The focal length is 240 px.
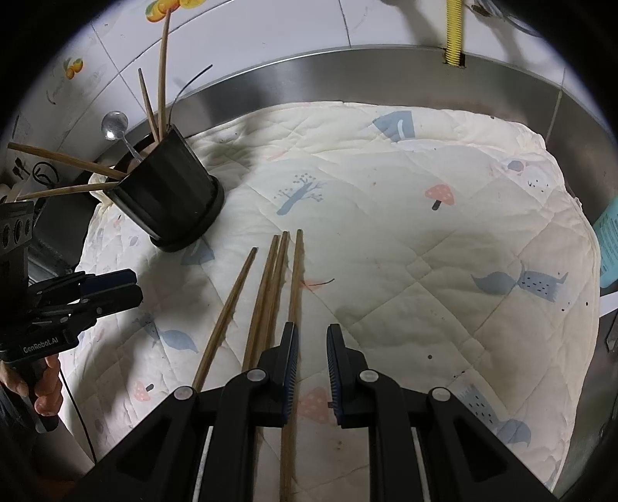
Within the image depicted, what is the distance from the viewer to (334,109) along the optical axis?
0.762 ft

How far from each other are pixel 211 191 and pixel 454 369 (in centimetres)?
28.7

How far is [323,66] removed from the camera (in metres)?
0.198

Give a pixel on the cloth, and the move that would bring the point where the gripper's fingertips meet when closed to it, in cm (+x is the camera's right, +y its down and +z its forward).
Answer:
(425, 216), offset (9.7, -8.0, 5.5)

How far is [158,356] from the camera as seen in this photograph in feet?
0.608

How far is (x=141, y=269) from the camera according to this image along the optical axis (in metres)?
0.249

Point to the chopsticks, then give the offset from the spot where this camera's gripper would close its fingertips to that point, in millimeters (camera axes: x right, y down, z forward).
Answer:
[273,285], offset (-31, -21, 59)

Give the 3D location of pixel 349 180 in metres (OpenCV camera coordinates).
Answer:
(0.038, -0.085, 0.223)

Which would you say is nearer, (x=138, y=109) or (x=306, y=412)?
(x=306, y=412)

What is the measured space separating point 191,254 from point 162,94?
0.562ft

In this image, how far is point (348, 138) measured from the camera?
24.1 cm

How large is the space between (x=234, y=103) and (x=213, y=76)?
0.197ft

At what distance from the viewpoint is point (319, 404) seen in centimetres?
13.8

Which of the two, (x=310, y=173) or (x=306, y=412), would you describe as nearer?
(x=306, y=412)

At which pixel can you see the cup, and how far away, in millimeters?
(174, 197), 200 millimeters

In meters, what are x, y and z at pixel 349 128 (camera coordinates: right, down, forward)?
(0.044, -0.157, 0.234)

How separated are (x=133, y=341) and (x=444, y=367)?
0.966 ft

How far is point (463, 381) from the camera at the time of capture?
11.9cm

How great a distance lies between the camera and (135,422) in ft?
0.506

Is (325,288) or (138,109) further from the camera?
(138,109)
